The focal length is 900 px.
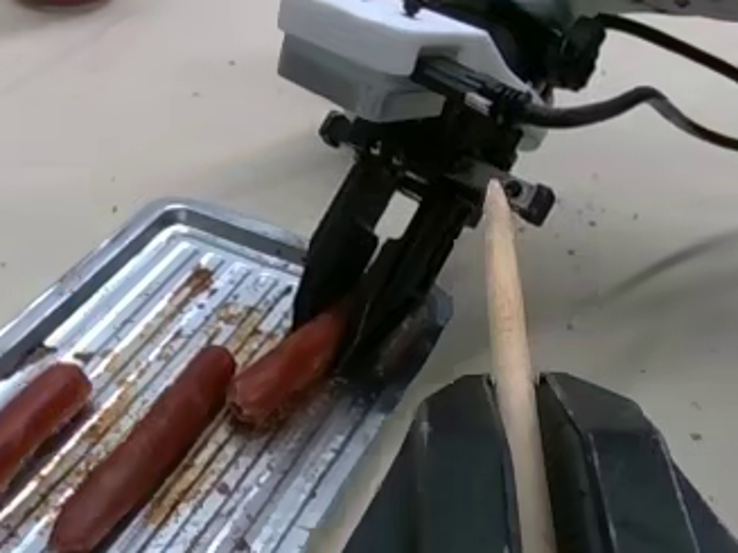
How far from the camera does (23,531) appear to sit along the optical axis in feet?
0.874

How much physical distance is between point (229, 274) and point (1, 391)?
0.330ft

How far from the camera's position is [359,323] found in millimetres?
327

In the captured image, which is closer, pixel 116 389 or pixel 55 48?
pixel 116 389

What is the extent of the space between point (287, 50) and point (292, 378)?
0.107m

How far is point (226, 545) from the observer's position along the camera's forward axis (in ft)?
0.875

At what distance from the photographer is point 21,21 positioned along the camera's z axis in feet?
1.805

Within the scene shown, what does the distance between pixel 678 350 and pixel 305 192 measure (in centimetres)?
18.6

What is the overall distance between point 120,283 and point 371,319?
0.108 metres

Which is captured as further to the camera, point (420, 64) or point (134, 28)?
point (134, 28)

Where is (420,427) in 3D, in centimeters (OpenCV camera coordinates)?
(0.5, 1.4, 8.1)

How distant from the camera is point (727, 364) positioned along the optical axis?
1.155 feet

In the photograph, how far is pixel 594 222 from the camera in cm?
42.3

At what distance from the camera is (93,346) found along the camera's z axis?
0.334 metres

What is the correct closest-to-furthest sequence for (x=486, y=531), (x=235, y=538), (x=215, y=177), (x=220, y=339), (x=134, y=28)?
(x=486, y=531), (x=235, y=538), (x=220, y=339), (x=215, y=177), (x=134, y=28)

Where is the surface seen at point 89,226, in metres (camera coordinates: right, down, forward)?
(-0.120, -0.021, 0.401)

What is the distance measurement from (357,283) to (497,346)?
0.740ft

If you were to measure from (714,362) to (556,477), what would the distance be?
0.301m

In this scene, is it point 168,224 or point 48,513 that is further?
point 168,224

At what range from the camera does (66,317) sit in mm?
347

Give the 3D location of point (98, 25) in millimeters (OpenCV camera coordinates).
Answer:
(-158, -146, 553)

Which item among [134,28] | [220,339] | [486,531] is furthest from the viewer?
[134,28]

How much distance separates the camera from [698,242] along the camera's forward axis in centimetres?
41.6
